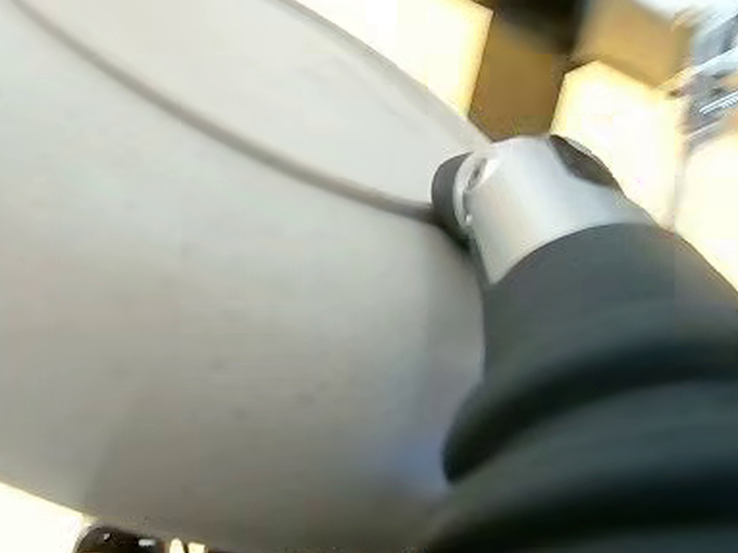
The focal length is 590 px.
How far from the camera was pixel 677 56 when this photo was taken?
0.58 m

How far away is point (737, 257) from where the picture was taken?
0.71m

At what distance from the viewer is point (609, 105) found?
21.92 inches

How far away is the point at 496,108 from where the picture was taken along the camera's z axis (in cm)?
50.2

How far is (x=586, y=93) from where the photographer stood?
0.54 m

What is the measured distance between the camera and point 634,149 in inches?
22.87

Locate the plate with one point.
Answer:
(52,193)

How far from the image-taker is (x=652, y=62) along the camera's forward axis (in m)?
0.57
